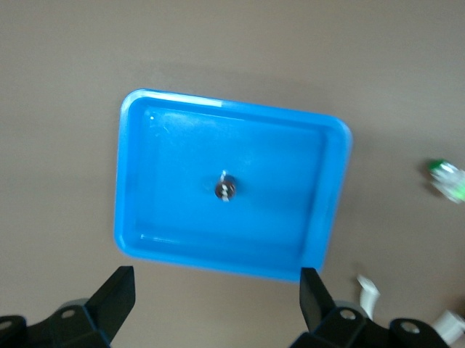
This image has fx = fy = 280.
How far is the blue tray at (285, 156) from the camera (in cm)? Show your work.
Physical span ≈ 33.5 cm
Opposite edges: (117, 170), (336, 202)
Apparent span = √((336 − 117)² + (202 − 170)²) = 221 px
Depth = focal length × physical span ÷ apparent span = 280 × 33.5 ÷ 221 = 42.4 cm
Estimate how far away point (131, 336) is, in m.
0.513
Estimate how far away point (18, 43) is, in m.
0.410
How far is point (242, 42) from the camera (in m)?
0.402
